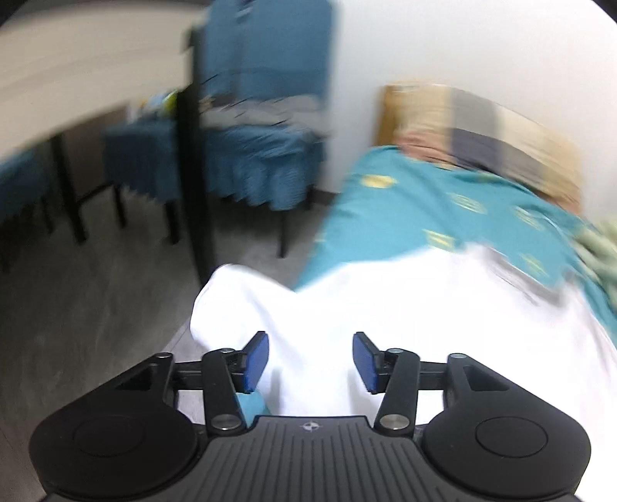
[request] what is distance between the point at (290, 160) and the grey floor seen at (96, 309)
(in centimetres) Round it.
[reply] It comes to 74 centimetres.
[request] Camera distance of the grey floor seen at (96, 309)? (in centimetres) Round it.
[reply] The depth is 70 centimetres.
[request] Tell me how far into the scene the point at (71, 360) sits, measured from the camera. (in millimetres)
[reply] Maybe 561 millimetres.
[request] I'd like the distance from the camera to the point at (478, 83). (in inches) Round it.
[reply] It's 28 inches away.
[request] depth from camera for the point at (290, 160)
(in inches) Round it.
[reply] The camera is 30 inches from the point at (290, 160).
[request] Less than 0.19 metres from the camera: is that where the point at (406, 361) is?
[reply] Yes.
